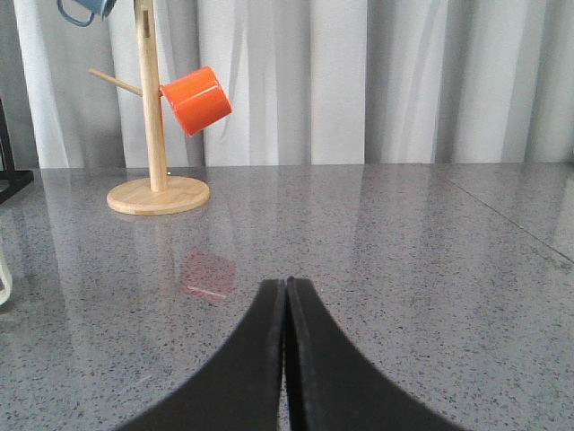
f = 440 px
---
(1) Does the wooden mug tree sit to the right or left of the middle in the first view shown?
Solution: left
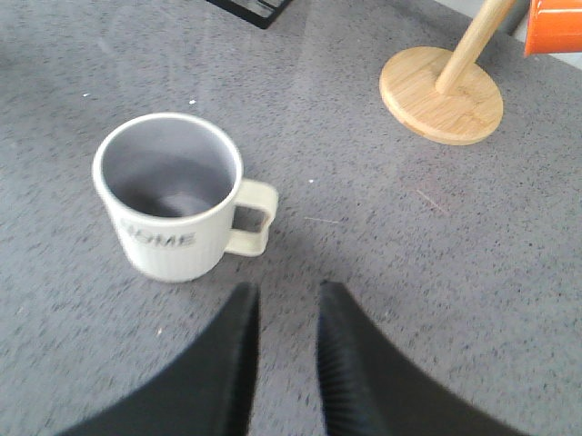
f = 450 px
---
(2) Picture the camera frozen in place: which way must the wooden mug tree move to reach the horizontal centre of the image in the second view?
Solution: left
